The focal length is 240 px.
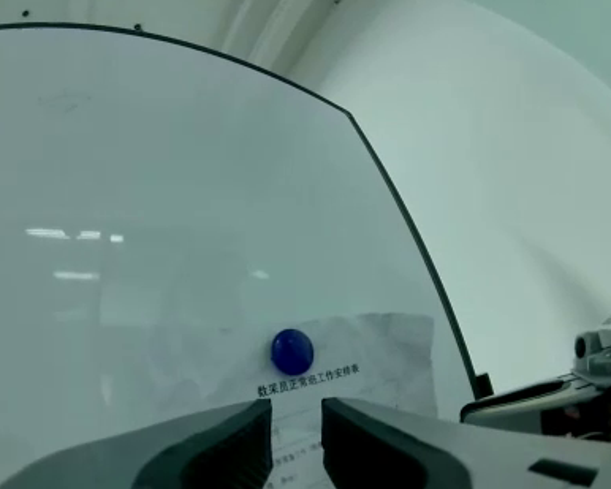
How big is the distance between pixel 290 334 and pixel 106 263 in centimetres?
11.9

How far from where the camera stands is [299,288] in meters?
0.179

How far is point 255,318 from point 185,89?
11.15 inches

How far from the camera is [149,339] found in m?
0.104

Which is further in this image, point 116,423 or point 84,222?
point 84,222

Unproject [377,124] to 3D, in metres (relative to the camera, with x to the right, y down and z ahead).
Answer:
(0.333, -0.569, 1.070)

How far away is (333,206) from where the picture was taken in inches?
10.67

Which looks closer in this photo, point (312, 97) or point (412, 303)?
point (412, 303)

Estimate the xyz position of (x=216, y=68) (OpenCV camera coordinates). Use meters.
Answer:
(-0.134, -0.278, 0.326)

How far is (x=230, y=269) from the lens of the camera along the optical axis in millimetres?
155

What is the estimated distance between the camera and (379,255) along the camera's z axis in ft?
0.882

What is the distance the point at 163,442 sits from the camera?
58mm

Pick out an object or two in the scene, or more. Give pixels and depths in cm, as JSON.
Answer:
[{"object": "sheet", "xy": [352, 364], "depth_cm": 16.1}]

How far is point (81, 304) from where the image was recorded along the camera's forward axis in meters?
0.093

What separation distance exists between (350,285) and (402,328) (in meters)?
0.065

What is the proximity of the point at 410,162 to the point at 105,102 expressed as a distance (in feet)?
3.130

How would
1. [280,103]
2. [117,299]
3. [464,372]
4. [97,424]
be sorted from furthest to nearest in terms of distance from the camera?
[280,103] > [464,372] > [117,299] > [97,424]

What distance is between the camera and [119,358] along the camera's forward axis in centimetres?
9.0
